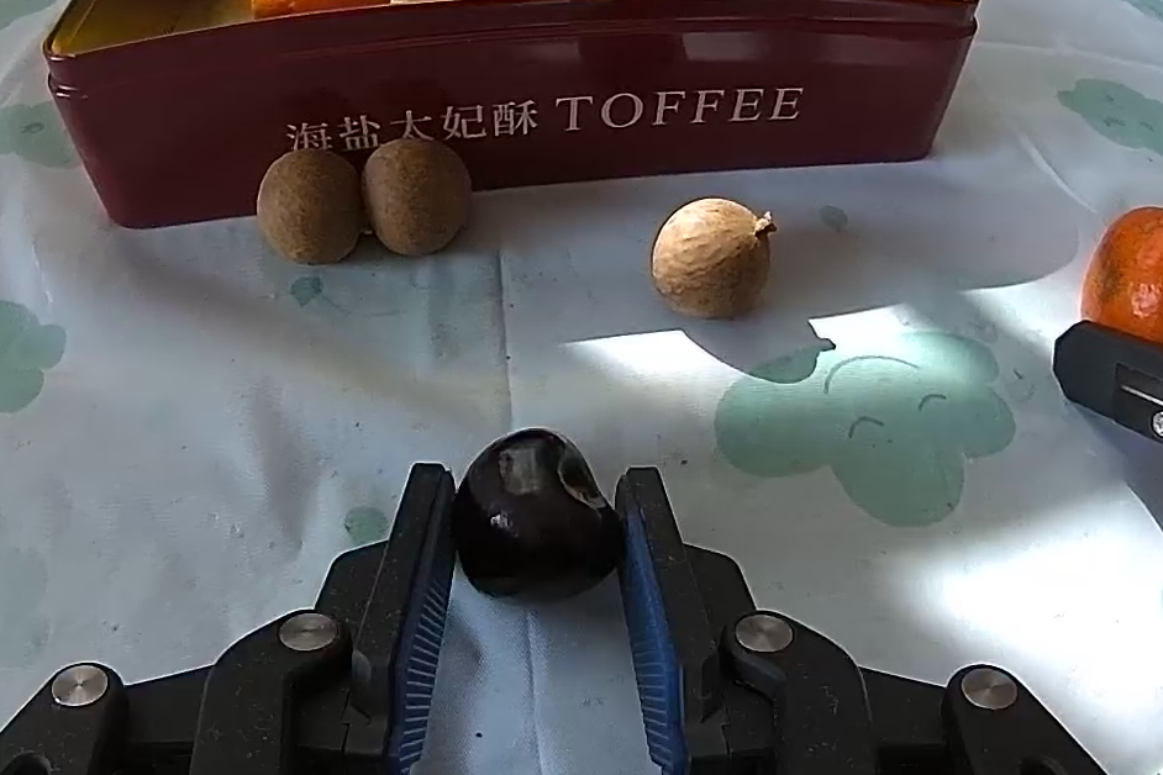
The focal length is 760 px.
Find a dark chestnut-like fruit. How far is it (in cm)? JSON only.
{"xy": [533, 532], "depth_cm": 10.6}
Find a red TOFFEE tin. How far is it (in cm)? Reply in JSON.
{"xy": [514, 114], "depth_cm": 16.7}
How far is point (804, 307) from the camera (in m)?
0.159
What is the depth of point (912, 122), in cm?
18.3
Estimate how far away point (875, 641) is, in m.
0.112
